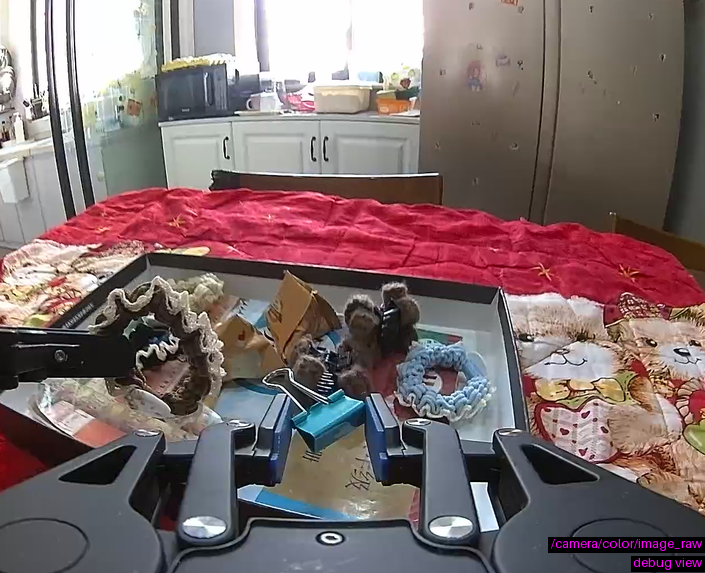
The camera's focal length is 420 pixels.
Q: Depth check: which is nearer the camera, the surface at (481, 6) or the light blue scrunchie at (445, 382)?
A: It looks like the light blue scrunchie at (445, 382) is nearer.
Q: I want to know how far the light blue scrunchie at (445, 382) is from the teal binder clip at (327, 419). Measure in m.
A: Around 0.144 metres.
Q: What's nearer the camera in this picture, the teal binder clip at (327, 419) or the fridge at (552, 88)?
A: The teal binder clip, by the look of it.
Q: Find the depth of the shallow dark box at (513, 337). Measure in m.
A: The camera is 0.253 metres from the shallow dark box at (513, 337).
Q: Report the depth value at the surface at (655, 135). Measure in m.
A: It's 1.055 metres away.
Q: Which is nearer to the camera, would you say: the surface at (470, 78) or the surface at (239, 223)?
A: The nearer one is the surface at (239, 223).
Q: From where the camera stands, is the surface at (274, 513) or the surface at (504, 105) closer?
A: the surface at (274, 513)
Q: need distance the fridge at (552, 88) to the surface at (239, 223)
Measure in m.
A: About 1.115 metres.
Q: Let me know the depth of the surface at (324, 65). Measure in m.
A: Estimated at 2.041 metres.
